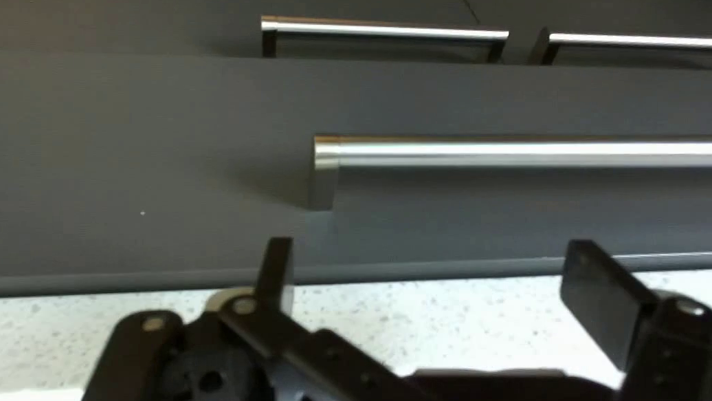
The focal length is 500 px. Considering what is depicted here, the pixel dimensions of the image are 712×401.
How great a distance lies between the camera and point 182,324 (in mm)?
107

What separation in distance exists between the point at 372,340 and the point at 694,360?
12.2cm

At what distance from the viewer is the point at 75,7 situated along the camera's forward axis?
1.239ft

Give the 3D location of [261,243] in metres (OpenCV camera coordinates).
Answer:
(-0.041, 0.018, 0.216)

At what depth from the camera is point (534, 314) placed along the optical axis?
21.6 centimetres

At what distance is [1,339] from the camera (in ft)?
0.57

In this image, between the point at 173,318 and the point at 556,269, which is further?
the point at 556,269

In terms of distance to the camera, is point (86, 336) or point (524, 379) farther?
point (86, 336)

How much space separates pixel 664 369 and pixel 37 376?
184 millimetres

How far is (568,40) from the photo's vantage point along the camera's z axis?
14.44 inches

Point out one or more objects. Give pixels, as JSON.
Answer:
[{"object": "long steel handle", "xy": [541, 152]}, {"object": "dark grey drawer", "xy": [60, 153]}]

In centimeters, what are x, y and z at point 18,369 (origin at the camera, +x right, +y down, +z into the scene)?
(-11.7, 5.8, 17.0)

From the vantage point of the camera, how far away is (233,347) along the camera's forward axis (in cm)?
11.0

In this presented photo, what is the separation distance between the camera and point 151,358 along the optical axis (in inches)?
3.68

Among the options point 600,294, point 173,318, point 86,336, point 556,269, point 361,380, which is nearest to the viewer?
point 361,380

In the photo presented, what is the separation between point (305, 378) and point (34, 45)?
36.4 cm

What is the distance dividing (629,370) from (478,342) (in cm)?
11.5

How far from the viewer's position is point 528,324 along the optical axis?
0.21 metres
